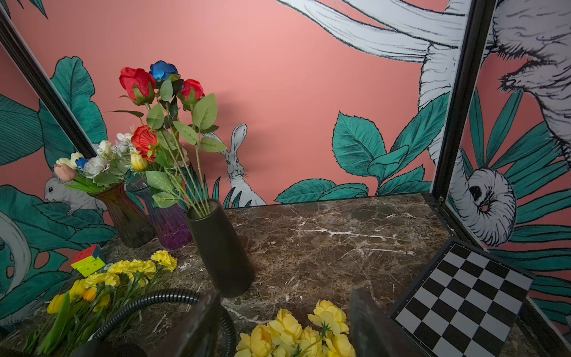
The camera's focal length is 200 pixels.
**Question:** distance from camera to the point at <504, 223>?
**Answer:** About 434 mm.

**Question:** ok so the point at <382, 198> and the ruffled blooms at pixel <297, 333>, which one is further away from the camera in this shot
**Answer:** The point at <382, 198>.

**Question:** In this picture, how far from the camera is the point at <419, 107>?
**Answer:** About 555 mm.

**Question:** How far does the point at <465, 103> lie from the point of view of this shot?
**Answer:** About 507 mm.

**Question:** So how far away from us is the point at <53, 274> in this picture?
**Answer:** About 632 mm.

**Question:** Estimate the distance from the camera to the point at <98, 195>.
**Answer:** About 582 mm.

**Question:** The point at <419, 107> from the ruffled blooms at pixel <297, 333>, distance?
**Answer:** About 602 mm.

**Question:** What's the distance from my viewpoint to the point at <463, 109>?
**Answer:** About 515 mm.

